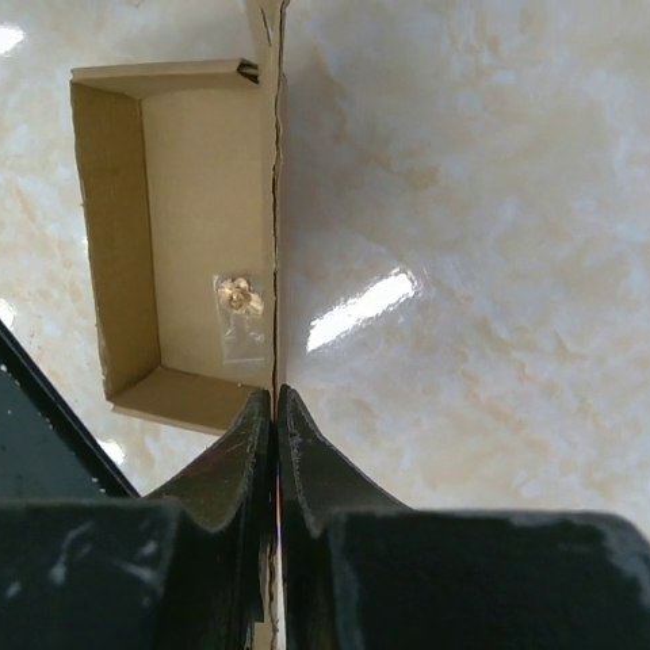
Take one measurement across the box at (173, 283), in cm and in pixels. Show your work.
Real size ≈ 18.8 cm
Edges: (171, 423), (177, 62)
Size in pixels = √((177 − 171)² + (423 − 62)²) = 361 px
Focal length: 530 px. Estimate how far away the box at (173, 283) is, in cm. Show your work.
Distance from the camera = focal length × real size / size in pixels = 530 × 18.8 / 361 = 27.6 cm
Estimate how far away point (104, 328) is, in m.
0.299
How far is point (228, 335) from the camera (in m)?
0.337
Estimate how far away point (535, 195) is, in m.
0.298
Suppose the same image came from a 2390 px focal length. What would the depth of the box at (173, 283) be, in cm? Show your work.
Distance from the camera = focal length × real size / size in pixels = 2390 × 18.8 / 361 = 124.5 cm
